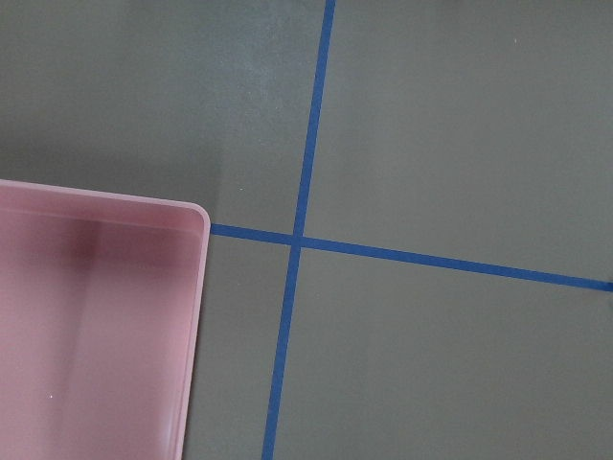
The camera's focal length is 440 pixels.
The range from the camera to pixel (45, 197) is 13.2 in.
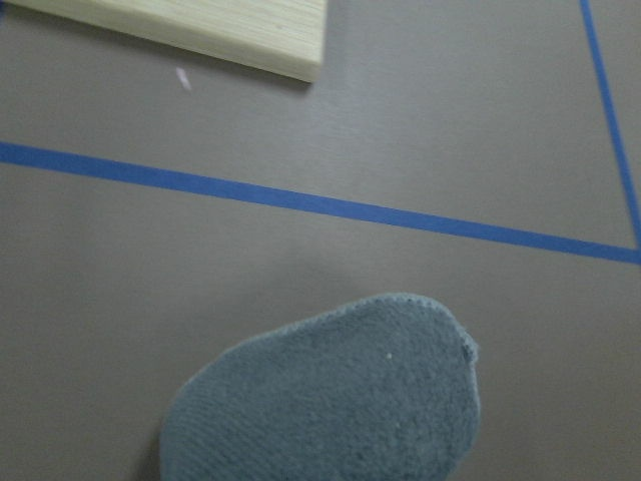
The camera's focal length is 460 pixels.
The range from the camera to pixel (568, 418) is 9.7 in.
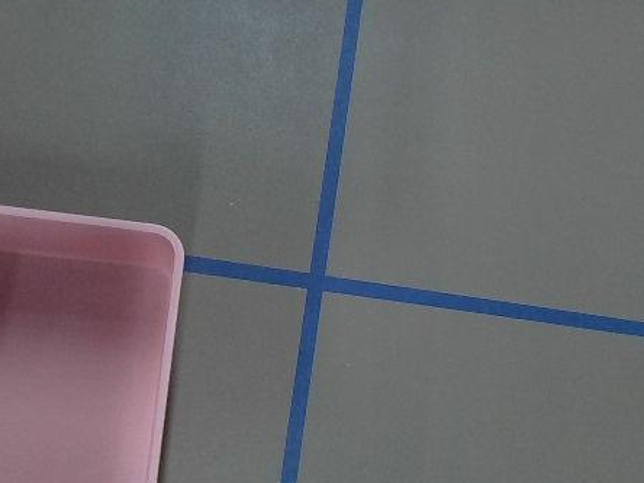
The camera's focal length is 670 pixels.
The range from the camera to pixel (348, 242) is 17.0 in.
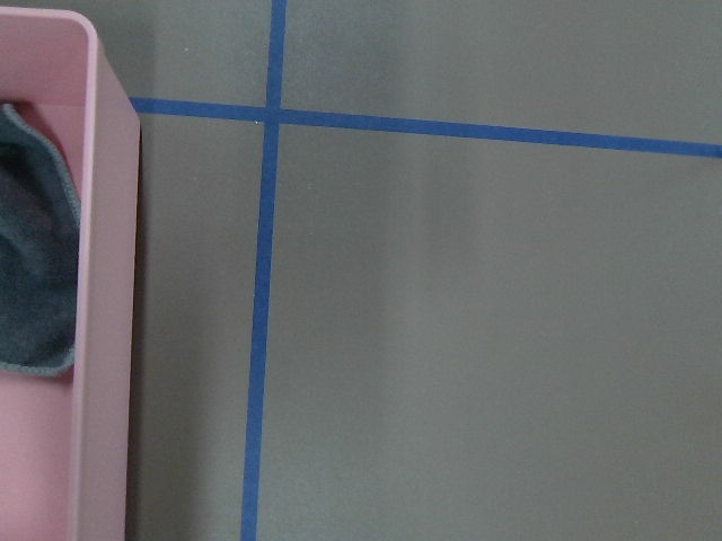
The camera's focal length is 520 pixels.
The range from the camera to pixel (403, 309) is 14.3 in.
